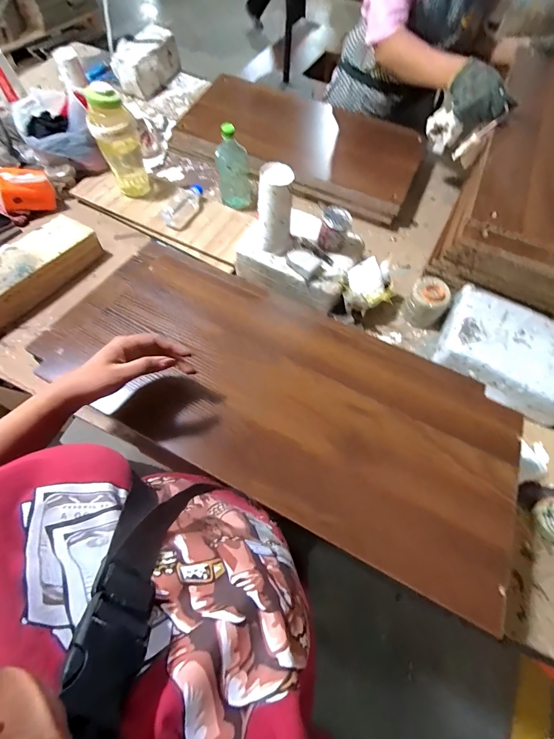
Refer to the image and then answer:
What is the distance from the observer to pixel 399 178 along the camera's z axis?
99.4 centimetres

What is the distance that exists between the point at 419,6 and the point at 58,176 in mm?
1081

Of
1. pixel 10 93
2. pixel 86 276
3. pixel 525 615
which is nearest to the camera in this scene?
pixel 525 615

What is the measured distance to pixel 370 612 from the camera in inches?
50.31

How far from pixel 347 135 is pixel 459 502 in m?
1.09

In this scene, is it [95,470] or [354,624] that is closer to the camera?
[95,470]

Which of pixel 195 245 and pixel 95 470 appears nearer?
pixel 95 470

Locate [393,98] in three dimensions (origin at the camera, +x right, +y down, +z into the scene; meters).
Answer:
(0.386, -0.895, 1.117)

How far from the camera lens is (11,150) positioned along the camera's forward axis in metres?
1.06

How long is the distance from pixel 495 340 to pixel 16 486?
2.662 feet

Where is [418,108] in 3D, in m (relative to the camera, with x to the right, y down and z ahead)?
(0.475, -0.878, 1.137)

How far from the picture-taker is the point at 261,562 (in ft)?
0.89

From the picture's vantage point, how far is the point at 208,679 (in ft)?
0.61

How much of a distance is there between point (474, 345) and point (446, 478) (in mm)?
344

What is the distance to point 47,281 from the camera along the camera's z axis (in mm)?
804

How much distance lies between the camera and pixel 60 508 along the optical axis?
0.775ft

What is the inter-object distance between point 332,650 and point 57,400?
54.17 inches

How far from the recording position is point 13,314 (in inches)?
29.88

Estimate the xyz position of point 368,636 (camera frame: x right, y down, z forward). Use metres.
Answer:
(0.334, 0.974, 1.231)

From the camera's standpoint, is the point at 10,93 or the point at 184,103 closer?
the point at 10,93

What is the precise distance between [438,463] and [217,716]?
1.375ft

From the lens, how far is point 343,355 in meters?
0.58

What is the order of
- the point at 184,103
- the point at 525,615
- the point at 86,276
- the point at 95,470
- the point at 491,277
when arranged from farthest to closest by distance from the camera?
the point at 184,103, the point at 86,276, the point at 491,277, the point at 525,615, the point at 95,470
